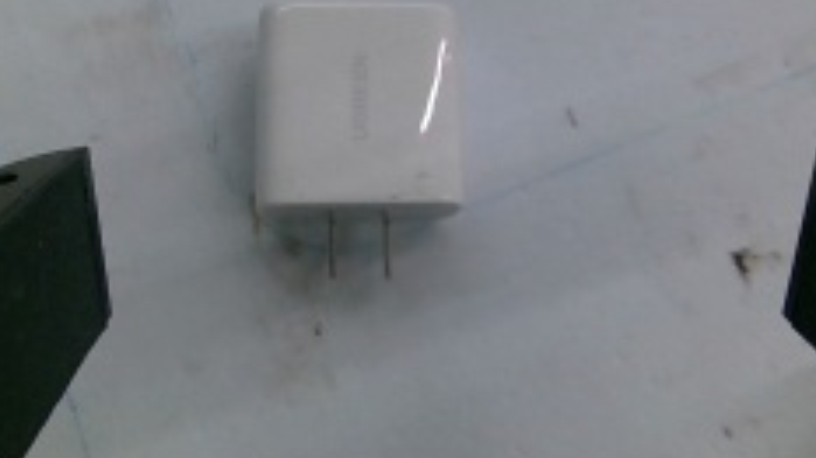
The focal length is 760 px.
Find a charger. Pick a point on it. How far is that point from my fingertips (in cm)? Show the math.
Where the fingertips would meet: at (443, 221), depth ≈ 11.4 cm
Charger: at (355, 96), depth ≈ 17.1 cm
Forward = object depth − fingertip depth = 17.1 − 11.4 = 5.7 cm
Right of the fingertips ≈ -1.5 cm
Down from the fingertips ≈ -2.4 cm
Total distance = √(forward² + right² + down²) = √(5.7² + (-1.5)² + (-2.4)²) = 6.4 cm
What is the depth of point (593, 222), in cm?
19.8
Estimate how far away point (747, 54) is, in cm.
21.1
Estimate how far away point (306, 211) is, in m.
0.171
